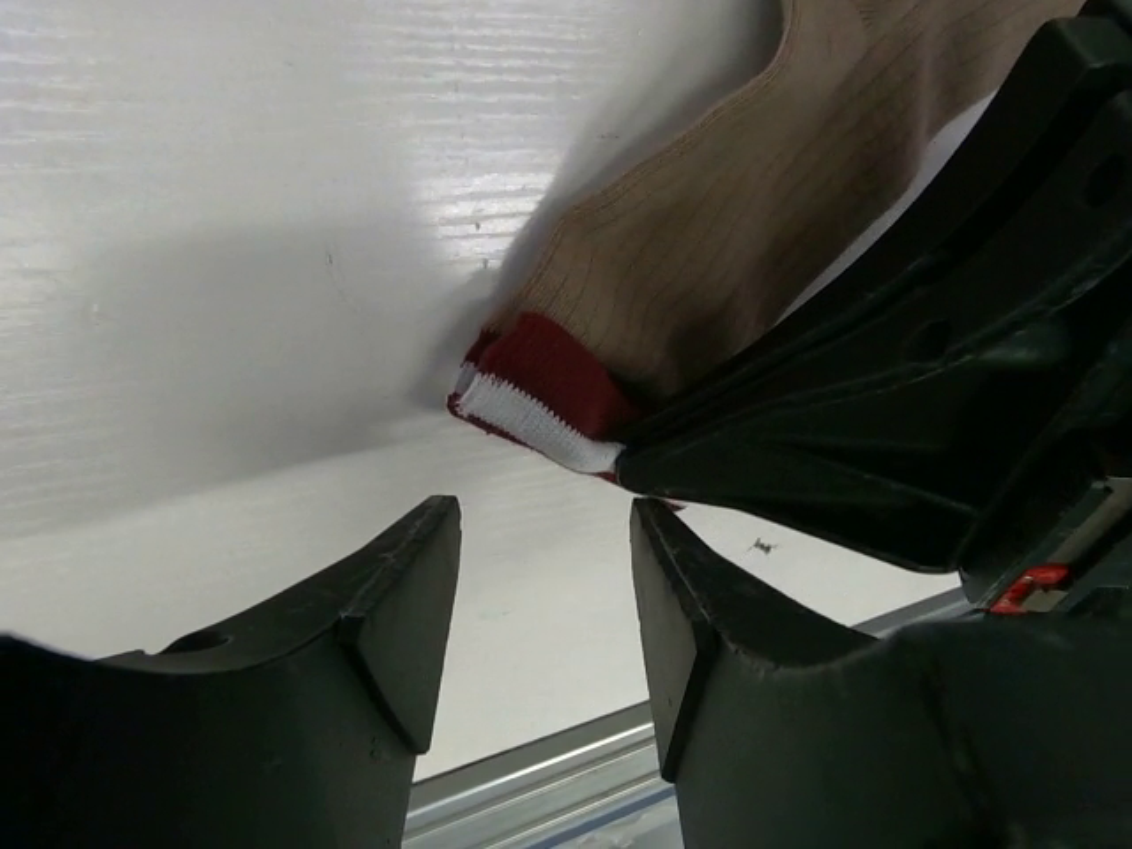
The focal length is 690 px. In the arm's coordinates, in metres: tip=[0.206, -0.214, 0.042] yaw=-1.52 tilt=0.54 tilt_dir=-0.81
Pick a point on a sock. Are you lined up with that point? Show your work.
Sock: pixel (678, 264)
Where the gripper would land: (499, 446)
Offset right in the image ≈ 0.050 m
Offset up in the image ≈ 0.039 m
Image right, in the arm's axes = (cos(yaw), sin(yaw)) = (cos(-1.52), sin(-1.52)) = (0.051, -0.999)
Image up, in the arm's axes = (-sin(yaw), cos(yaw)) = (0.999, 0.051)
Move = offset right * image right + offset up * image up = 0.050 * (0.051, -0.999) + 0.039 * (0.999, 0.051) = (0.042, -0.048) m
Goal = tip + move = (0.206, -0.214) + (0.042, -0.048) = (0.248, -0.262) m
Length of the move = sqrt(0.042^2 + (-0.048)^2) = 0.064 m
Lined up (within 0.02 m)? 0.064 >= 0.02, so no
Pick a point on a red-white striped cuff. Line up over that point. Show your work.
Red-white striped cuff: pixel (533, 388)
Where the gripper would land: (499, 446)
Offset right in the image ≈ 0.008 m
Offset up in the image ≈ 0.017 m
Image right, in the arm's axes = (cos(yaw), sin(yaw)) = (cos(-1.52), sin(-1.52)) = (0.051, -0.999)
Image up, in the arm's axes = (-sin(yaw), cos(yaw)) = (0.999, 0.051)
Move = offset right * image right + offset up * image up = 0.008 * (0.051, -0.999) + 0.017 * (0.999, 0.051) = (0.017, -0.007) m
Goal = tip + move = (0.206, -0.214) + (0.017, -0.007) = (0.223, -0.221) m
Length of the move = sqrt(0.017^2 + (-0.007)^2) = 0.018 m
Lined up before the move (within 0.02 m)? 0.018 < 0.02, so yes
